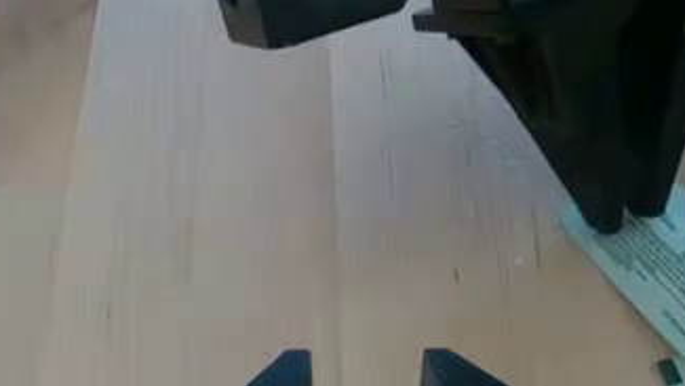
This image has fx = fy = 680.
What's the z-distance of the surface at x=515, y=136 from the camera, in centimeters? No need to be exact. I'd say 22 cm.
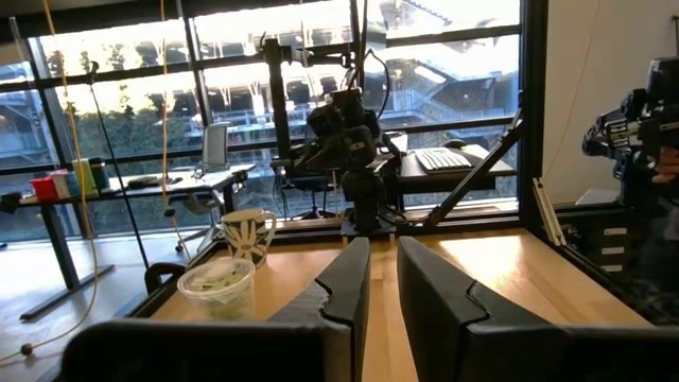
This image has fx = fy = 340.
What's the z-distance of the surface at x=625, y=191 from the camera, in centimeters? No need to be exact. I'd say 74 cm.
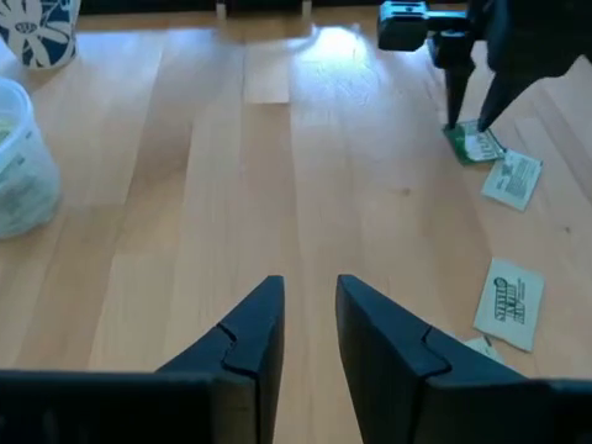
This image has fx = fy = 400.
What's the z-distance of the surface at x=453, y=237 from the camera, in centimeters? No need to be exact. I'd say 31 cm.
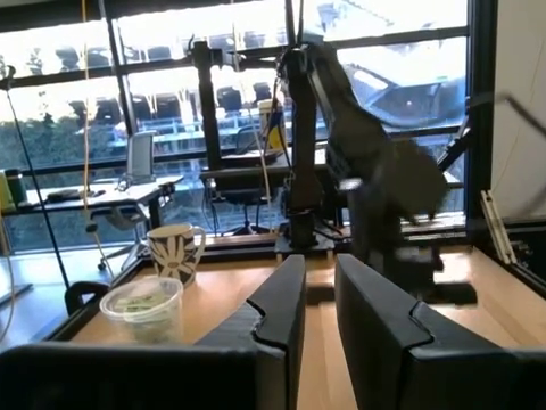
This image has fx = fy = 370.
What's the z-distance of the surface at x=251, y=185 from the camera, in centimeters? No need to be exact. I'd say 114 cm.
